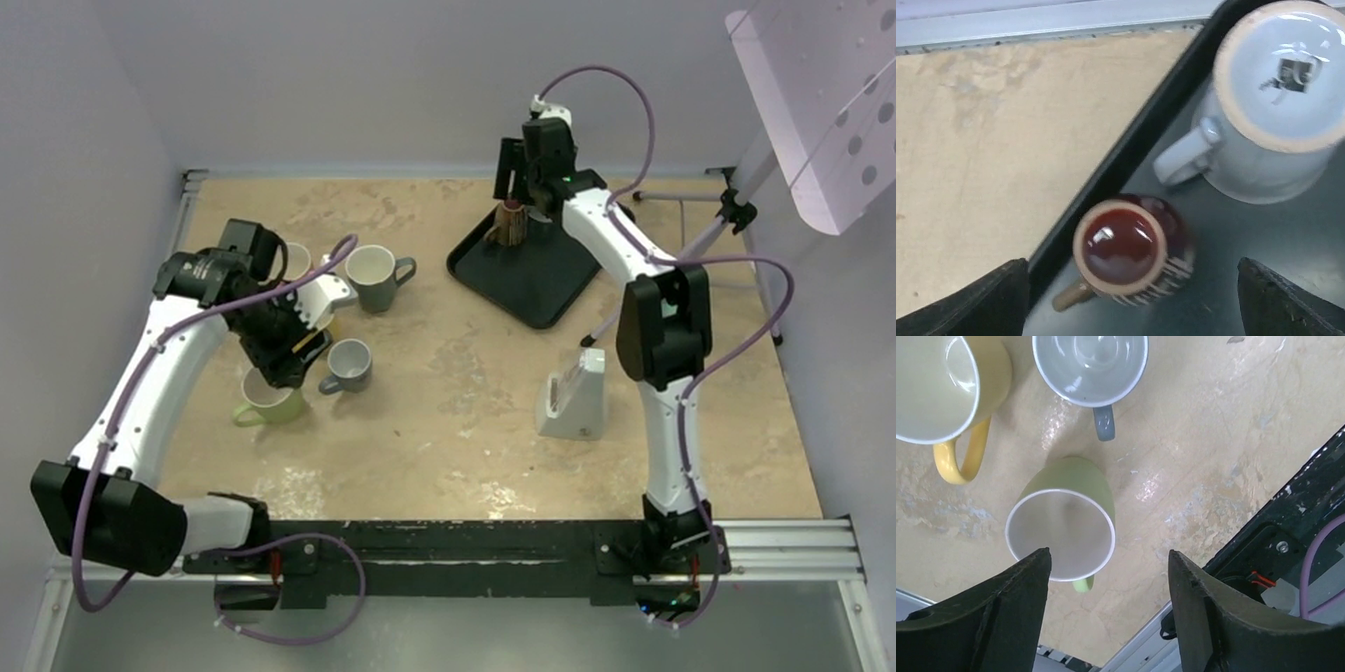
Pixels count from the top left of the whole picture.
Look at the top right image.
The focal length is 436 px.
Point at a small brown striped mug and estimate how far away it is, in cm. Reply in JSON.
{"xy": [1132, 247], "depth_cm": 19.2}
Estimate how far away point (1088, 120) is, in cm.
29.2
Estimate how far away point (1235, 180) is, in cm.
24.5
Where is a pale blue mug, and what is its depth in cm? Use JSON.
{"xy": [1294, 75], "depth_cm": 18.9}
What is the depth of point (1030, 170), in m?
0.295
